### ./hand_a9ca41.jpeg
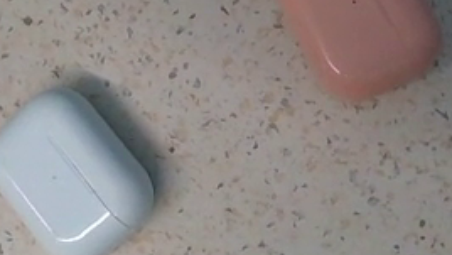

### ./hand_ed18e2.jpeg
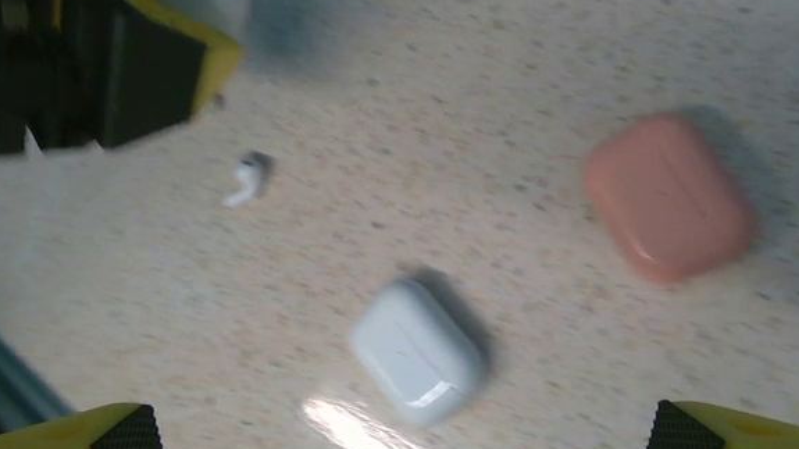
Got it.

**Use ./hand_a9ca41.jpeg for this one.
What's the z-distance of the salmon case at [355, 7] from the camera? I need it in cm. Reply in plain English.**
It's about 21.6 cm away.

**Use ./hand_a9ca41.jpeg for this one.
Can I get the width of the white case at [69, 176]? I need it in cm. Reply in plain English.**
Roughly 5.7 cm.

